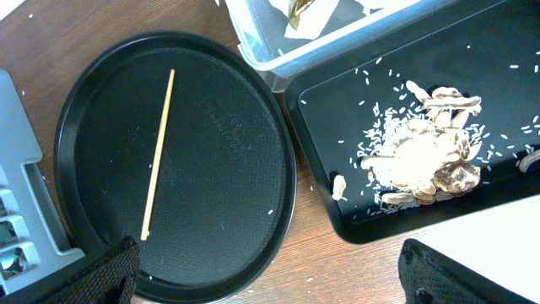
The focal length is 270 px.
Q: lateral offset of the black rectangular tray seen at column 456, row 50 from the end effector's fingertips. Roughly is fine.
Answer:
20cm right or so.
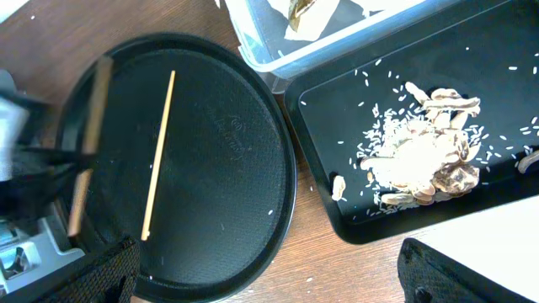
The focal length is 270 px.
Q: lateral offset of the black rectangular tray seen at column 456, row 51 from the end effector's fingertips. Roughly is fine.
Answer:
20cm right or so.
